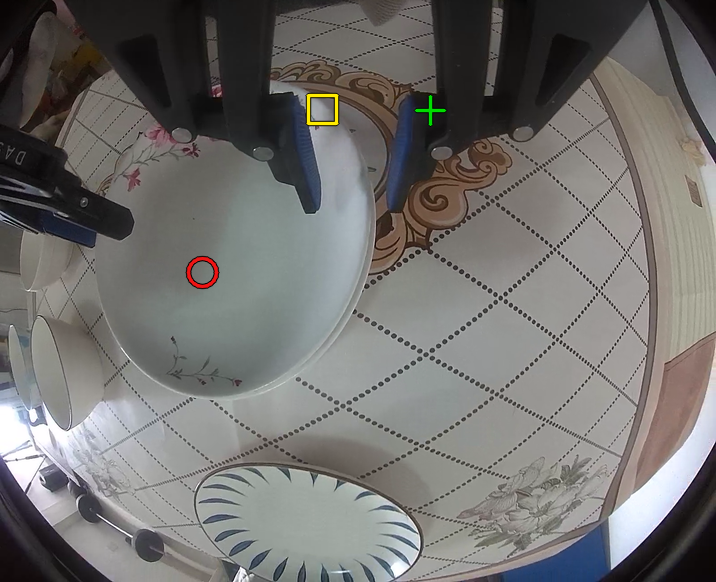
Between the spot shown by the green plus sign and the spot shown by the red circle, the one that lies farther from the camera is the spot shown by the red circle.
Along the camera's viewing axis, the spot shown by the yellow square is 5.0 in out.
